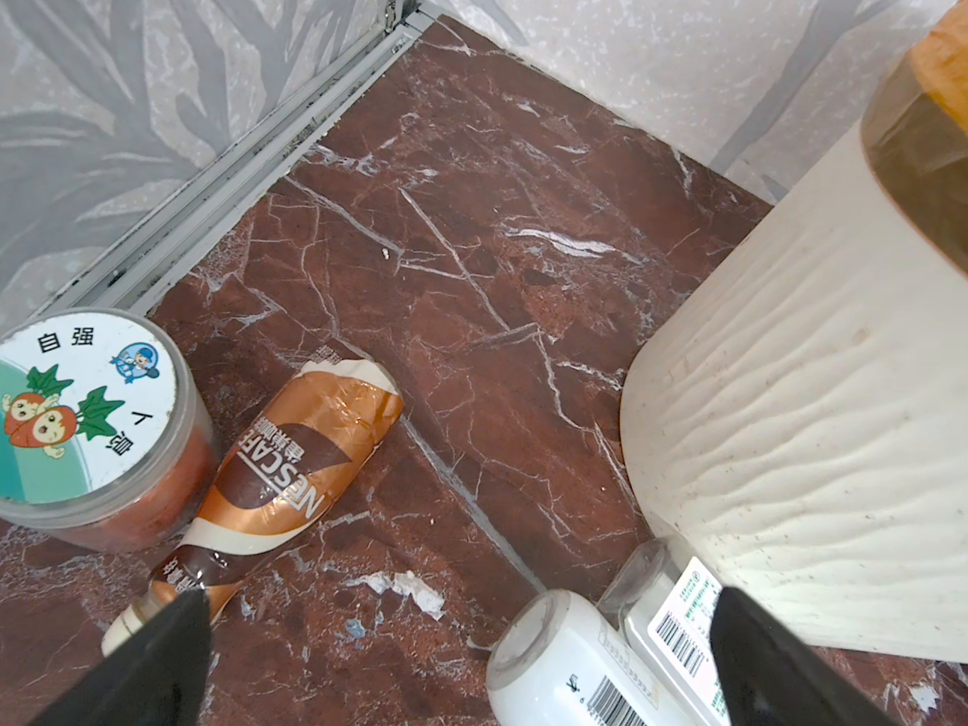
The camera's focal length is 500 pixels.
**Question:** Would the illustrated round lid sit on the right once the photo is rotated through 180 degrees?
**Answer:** Yes.

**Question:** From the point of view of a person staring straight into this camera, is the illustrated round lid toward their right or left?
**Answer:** Right.

